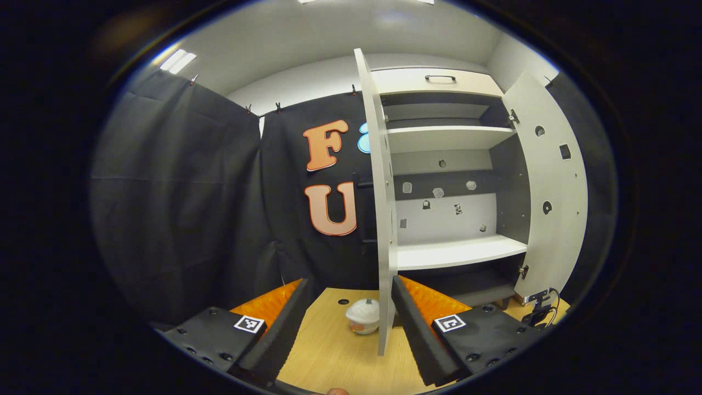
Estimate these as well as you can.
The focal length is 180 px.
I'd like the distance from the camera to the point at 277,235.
0.997 m.

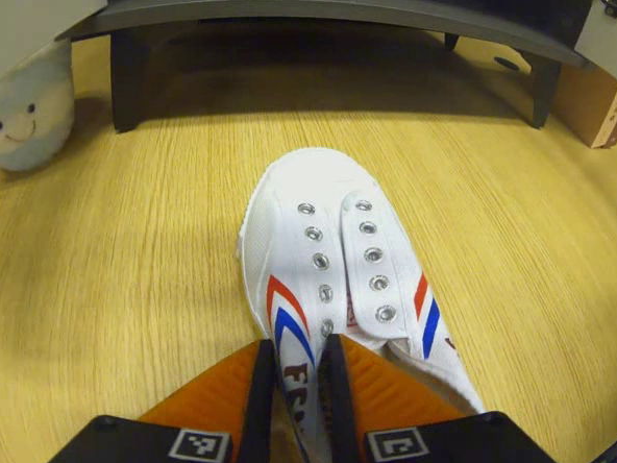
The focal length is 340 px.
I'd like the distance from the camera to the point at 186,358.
0.147 m.

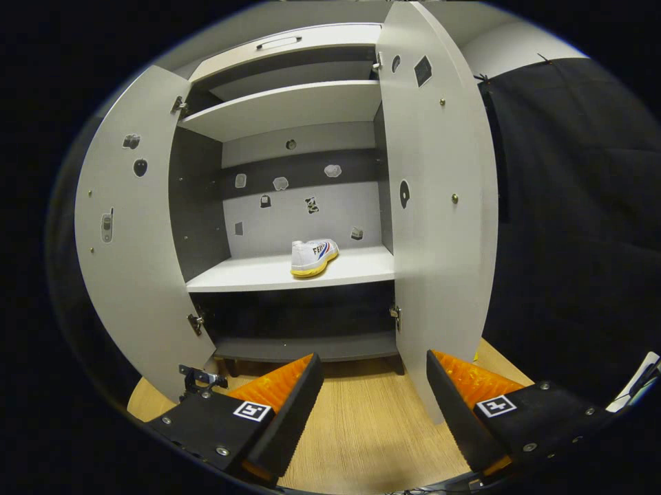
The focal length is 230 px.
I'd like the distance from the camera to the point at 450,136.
0.130 m.

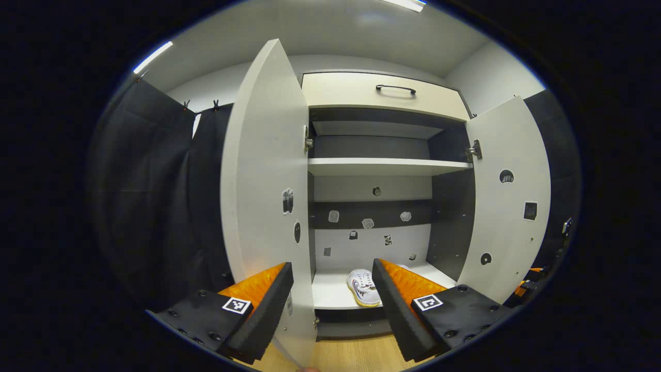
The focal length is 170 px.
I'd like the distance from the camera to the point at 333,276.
0.572 m.

